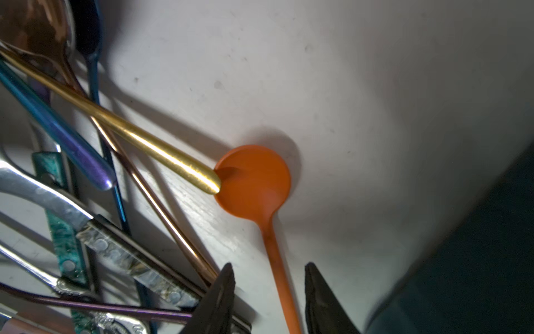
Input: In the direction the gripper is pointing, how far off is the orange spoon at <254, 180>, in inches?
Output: 1.0 in
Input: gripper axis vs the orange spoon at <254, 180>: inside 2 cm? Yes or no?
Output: no
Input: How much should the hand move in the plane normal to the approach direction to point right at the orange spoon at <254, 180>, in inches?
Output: left 0.3 in and up 1.4 in
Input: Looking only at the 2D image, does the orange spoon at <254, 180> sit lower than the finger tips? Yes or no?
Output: no
